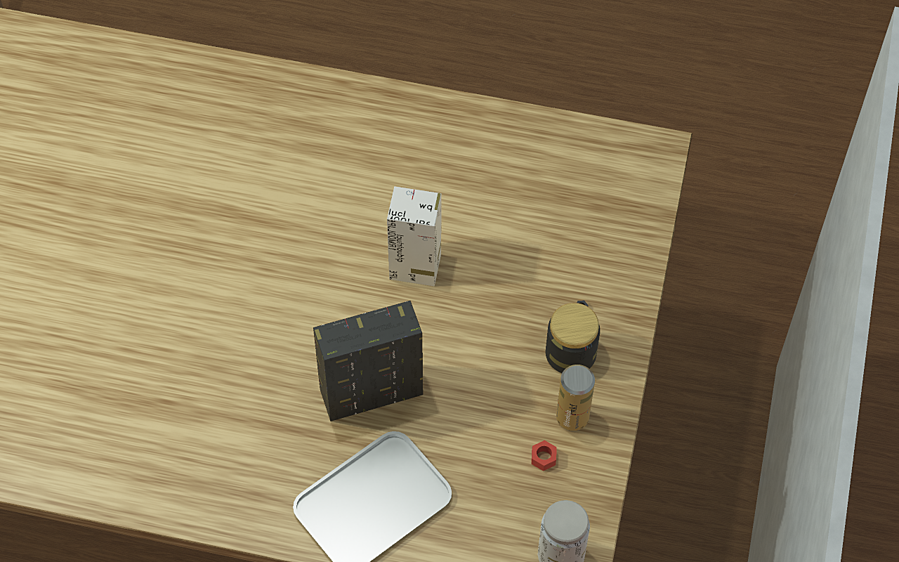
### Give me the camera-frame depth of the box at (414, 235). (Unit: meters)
3.1 metres

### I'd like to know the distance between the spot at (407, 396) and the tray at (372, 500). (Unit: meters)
0.2 metres

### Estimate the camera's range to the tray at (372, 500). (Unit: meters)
3.0 metres

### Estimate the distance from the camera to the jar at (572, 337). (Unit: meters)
3.0 metres

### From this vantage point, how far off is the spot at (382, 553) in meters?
2.9 metres

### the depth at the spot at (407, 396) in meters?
3.1 metres

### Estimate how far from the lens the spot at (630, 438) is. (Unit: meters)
3.1 metres

